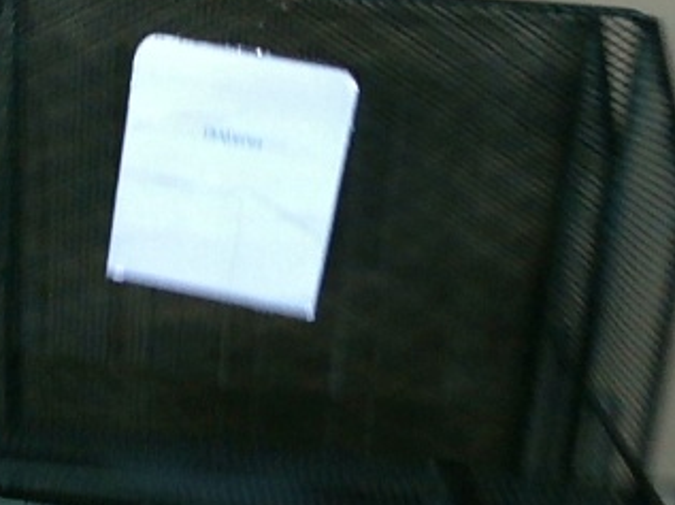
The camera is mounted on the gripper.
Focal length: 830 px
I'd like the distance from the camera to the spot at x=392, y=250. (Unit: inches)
14.3 in
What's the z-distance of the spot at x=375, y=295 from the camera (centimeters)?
36.9 cm
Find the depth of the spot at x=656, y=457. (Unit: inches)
15.5 in
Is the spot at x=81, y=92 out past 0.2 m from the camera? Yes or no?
yes
